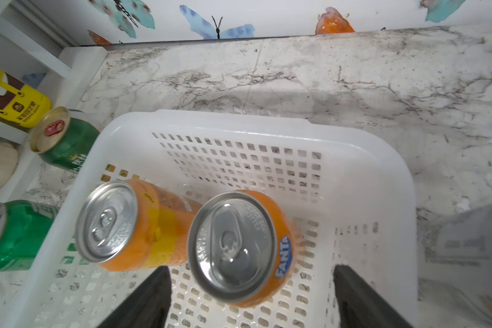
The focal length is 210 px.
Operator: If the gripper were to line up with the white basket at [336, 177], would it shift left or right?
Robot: right
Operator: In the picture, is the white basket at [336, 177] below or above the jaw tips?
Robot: above
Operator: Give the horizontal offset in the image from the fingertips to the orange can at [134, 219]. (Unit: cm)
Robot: 7.6 centimetres to the left
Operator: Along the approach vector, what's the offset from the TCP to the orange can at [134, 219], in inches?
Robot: 1.7 inches
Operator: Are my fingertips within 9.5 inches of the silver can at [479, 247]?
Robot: yep
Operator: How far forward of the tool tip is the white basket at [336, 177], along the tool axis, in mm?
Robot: 74 millimetres
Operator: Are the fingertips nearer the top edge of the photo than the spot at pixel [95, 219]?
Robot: nope
